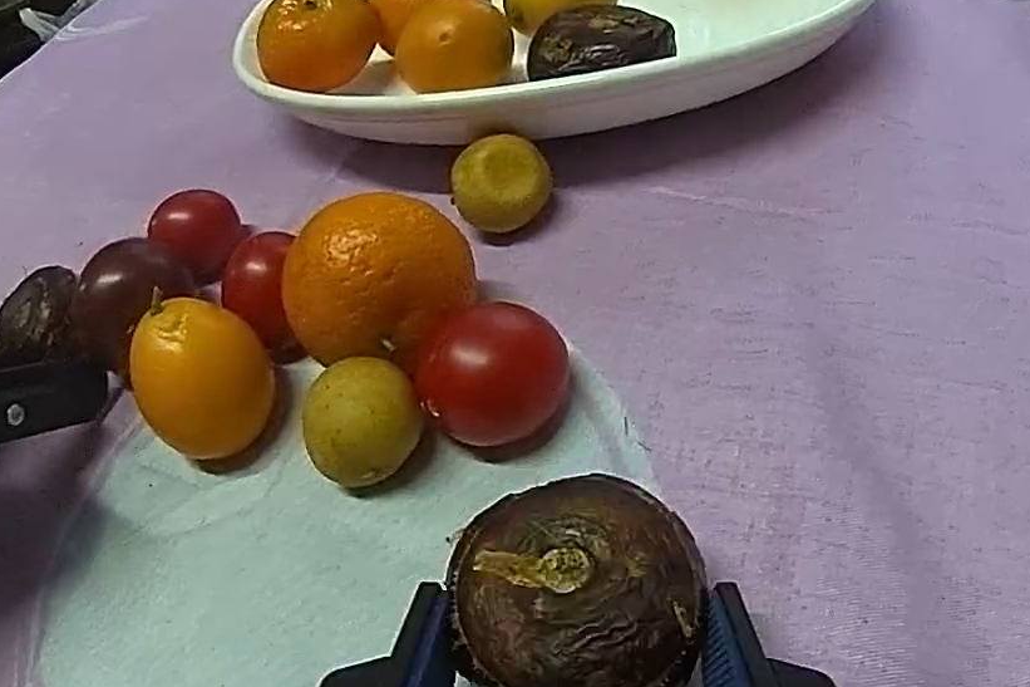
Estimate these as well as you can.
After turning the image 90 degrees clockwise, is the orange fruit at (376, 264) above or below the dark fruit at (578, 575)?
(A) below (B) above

B

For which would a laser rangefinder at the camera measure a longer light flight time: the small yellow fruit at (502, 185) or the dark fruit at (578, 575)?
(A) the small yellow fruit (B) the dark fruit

A

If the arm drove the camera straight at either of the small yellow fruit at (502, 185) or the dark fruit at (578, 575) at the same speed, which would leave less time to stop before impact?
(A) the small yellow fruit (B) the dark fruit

B

